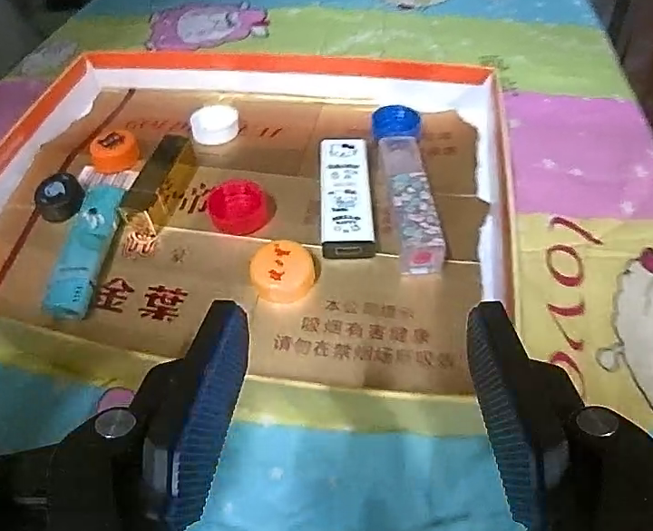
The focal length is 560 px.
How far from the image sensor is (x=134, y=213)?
0.915 ft

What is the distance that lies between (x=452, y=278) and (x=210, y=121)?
0.583 feet

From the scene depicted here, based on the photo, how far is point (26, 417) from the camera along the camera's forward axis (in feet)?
0.730

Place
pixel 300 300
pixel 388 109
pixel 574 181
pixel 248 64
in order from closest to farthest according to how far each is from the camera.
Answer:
pixel 300 300 → pixel 574 181 → pixel 388 109 → pixel 248 64

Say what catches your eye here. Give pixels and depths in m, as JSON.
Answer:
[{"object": "shallow orange-rimmed box", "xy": [501, 184], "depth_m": 0.269}]

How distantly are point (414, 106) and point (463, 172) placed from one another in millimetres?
70

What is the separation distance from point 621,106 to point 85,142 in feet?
1.244

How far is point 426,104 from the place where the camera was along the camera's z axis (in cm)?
34.9

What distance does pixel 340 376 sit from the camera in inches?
9.22

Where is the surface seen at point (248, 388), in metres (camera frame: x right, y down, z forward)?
(-0.029, 0.046, 0.207)

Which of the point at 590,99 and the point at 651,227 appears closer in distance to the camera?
the point at 651,227

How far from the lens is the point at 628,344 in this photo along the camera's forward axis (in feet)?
0.759

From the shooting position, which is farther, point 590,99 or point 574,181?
point 590,99

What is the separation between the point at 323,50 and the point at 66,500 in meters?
0.404

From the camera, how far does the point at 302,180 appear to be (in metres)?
0.308

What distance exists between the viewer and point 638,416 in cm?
20.8

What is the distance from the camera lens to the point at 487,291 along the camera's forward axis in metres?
0.256

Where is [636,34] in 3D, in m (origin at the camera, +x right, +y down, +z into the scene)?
(0.665, -0.474, 0.991)
